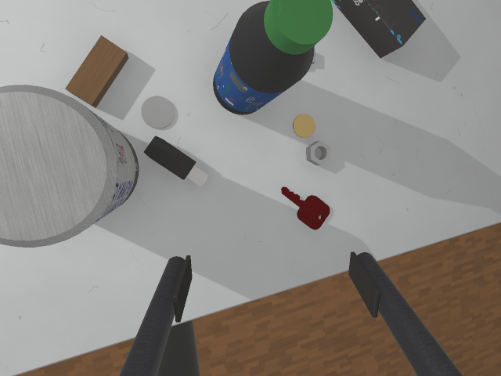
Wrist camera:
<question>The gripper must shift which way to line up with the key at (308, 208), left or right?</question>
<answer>right</answer>
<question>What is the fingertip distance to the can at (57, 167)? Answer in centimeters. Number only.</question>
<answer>10.7</answer>
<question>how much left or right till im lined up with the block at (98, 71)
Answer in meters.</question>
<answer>left 0.120</answer>
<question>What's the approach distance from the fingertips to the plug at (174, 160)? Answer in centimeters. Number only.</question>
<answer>11.8</answer>
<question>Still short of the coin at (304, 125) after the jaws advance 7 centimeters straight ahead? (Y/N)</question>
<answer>Y</answer>
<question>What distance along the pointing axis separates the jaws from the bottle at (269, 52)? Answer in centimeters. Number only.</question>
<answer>4.9</answer>
